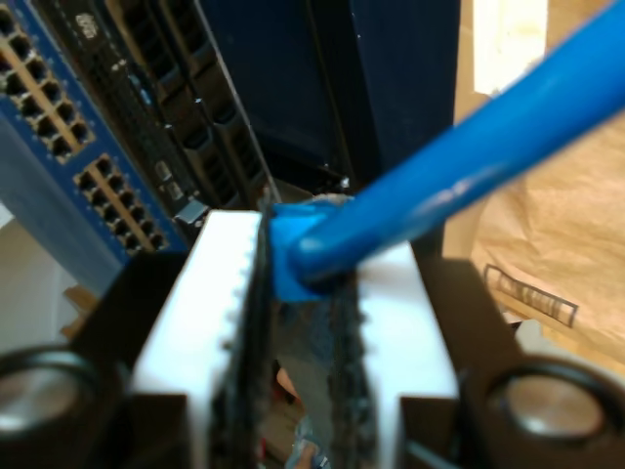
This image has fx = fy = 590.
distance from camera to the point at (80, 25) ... 0.318 m
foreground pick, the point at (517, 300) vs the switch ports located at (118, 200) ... the switch ports located at (118, 200)
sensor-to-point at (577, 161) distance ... 0.394 m
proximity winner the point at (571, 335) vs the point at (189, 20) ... the point at (189, 20)
